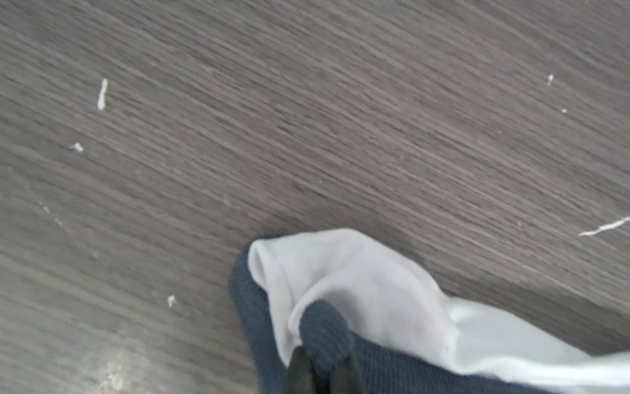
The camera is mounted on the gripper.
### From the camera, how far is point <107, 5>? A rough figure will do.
11 centimetres

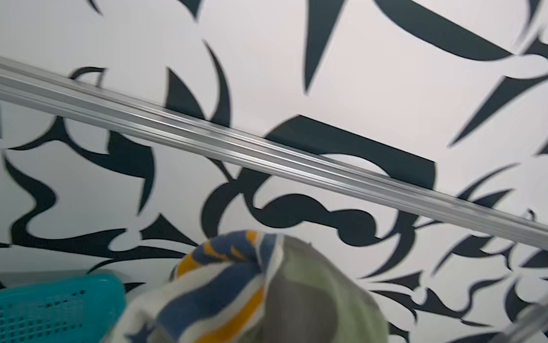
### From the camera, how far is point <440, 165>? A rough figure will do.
49 centimetres

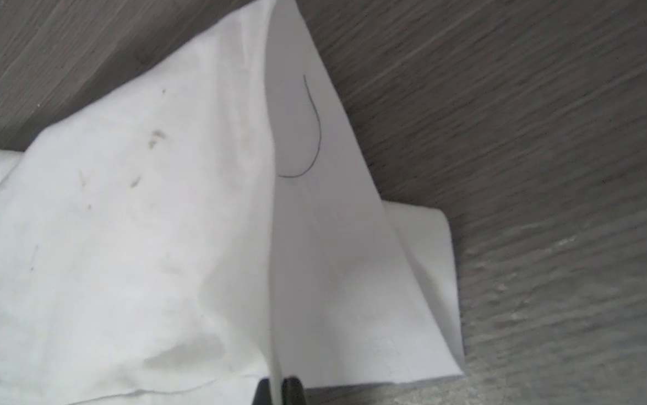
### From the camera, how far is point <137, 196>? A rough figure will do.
15 centimetres

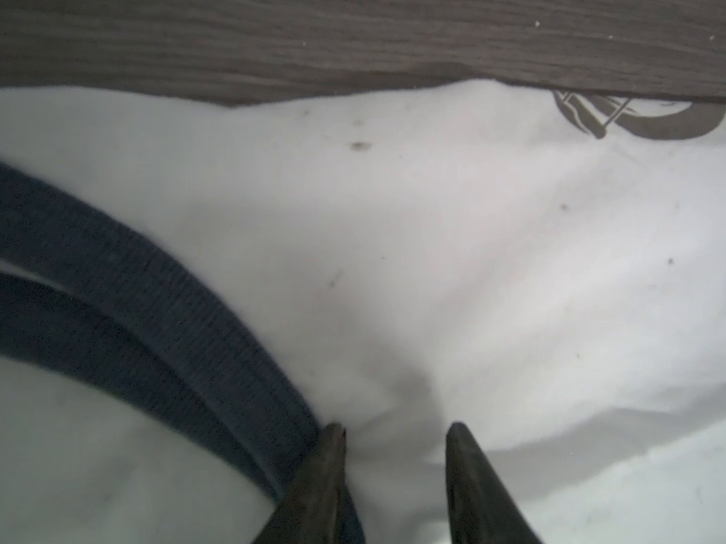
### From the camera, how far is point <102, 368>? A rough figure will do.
9 centimetres

